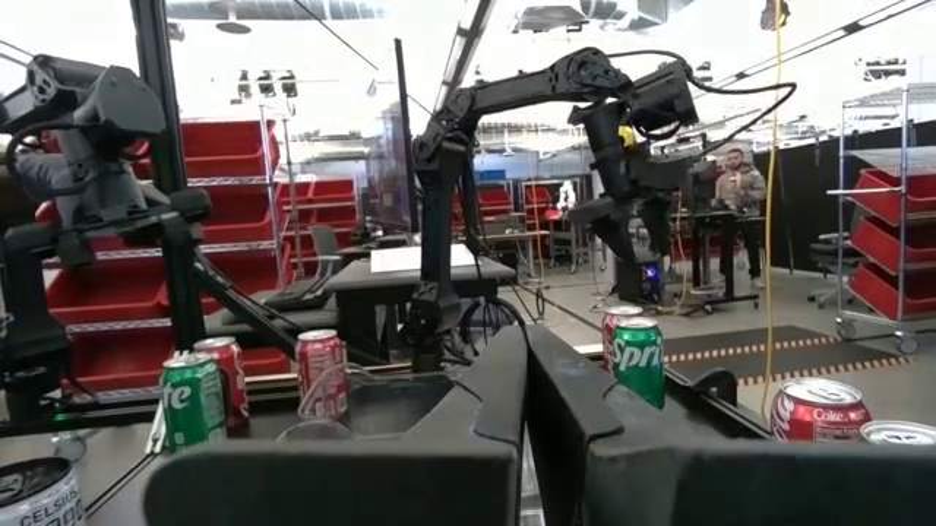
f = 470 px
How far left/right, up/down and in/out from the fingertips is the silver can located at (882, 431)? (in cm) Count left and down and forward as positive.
[-26.7, +16.2, +16.3]
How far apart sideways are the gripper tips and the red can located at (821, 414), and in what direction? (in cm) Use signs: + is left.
-25.6
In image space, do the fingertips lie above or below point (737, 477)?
above
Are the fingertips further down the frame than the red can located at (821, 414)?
no
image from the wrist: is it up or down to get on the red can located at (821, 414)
down
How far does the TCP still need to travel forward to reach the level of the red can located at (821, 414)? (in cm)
20.1
